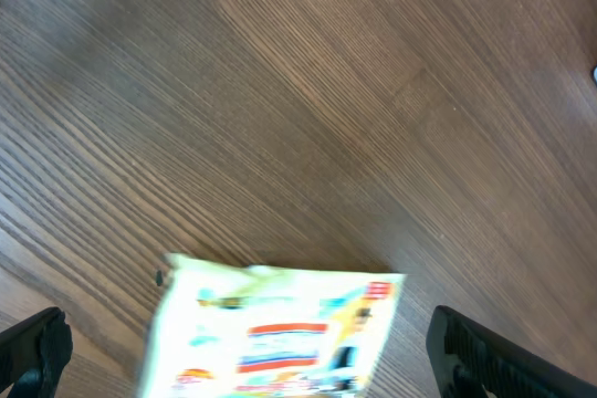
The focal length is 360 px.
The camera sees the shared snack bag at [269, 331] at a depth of 31 cm.
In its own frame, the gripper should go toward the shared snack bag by 2 cm to the right and 16 cm down.
